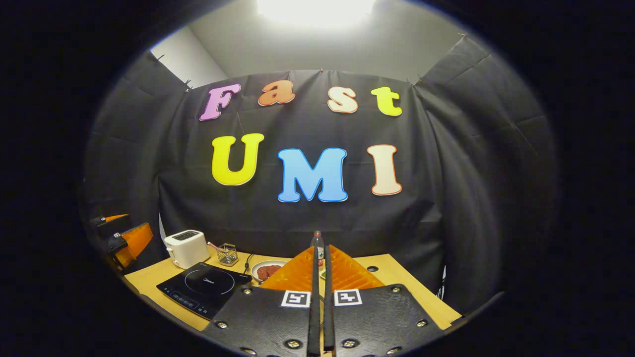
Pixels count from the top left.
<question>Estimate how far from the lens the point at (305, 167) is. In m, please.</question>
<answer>0.801</answer>
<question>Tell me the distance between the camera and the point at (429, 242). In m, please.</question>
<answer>0.659</answer>
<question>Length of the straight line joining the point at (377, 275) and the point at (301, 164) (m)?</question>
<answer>0.701</answer>
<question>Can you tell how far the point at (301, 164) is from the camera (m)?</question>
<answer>0.803</answer>
